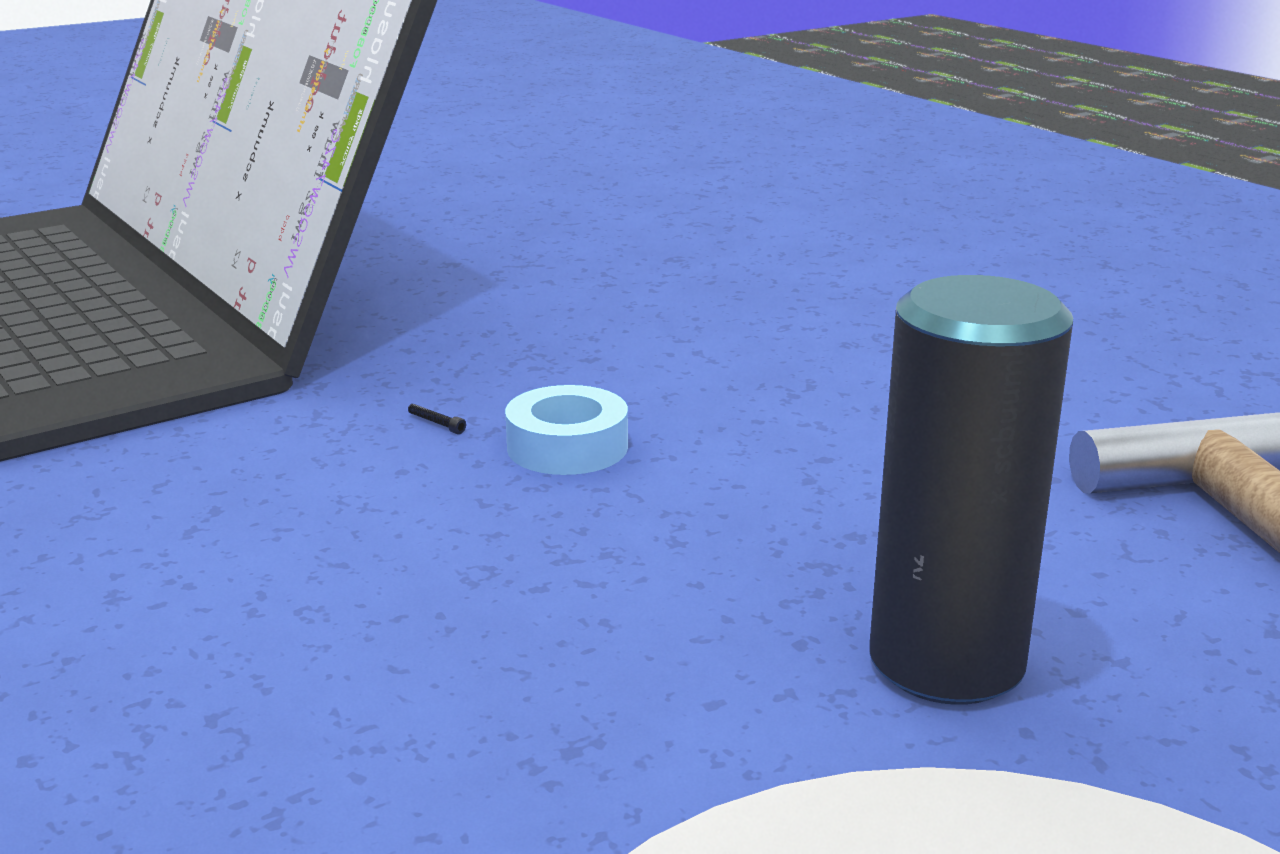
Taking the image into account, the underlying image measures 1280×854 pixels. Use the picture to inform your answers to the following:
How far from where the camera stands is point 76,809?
1.410ft

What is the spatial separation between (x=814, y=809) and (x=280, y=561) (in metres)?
0.250

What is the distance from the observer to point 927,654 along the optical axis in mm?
467

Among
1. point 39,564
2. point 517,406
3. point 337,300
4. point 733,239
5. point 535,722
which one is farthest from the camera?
point 733,239

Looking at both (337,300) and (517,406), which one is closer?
(517,406)

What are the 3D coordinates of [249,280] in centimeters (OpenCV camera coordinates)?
(-20.4, -7.6, 75.3)

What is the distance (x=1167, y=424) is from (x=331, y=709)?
366 mm

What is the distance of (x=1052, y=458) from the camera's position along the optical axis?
1.471 feet

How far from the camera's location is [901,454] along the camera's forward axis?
45.0cm

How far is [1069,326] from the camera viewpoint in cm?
43.0

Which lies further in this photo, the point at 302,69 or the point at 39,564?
the point at 302,69

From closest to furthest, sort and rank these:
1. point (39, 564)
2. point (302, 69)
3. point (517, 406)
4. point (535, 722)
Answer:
point (535, 722)
point (39, 564)
point (517, 406)
point (302, 69)

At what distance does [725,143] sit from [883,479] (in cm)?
73.9

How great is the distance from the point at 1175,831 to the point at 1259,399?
0.361 metres

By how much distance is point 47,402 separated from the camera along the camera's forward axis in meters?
0.670

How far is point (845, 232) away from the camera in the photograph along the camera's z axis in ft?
3.108

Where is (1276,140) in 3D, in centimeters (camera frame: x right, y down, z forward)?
(190.8, -85.9, 432.3)

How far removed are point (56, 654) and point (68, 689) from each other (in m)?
0.024

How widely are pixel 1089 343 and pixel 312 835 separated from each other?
1.675 ft

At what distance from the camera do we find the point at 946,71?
5.266 metres

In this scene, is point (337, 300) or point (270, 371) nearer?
point (270, 371)

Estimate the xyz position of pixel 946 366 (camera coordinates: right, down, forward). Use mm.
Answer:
(91, -18, 426)

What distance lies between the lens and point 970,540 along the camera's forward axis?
1.464ft
